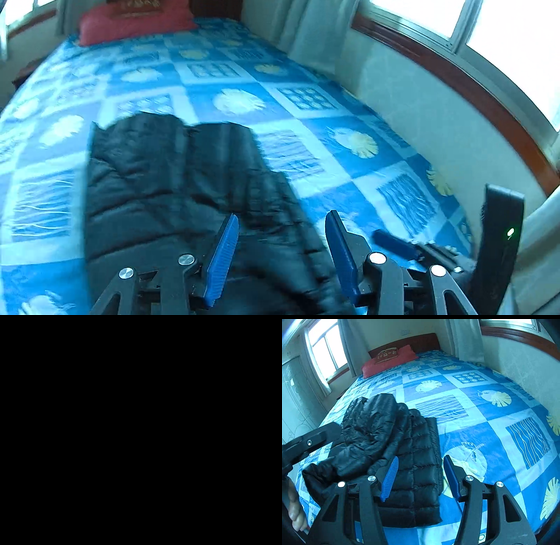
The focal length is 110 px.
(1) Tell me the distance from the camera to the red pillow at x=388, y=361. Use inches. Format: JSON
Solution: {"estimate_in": 45.3}
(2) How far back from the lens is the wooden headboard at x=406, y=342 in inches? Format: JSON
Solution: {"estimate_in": 49.3}
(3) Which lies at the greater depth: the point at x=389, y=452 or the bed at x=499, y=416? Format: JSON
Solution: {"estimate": "bed at x=499, y=416"}
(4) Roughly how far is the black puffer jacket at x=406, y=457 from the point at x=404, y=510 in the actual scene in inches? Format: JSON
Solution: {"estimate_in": 4.0}
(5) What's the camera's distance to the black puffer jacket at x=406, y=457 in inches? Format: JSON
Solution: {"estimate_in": 8.0}
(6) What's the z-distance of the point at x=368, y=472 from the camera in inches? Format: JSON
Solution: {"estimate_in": 6.5}
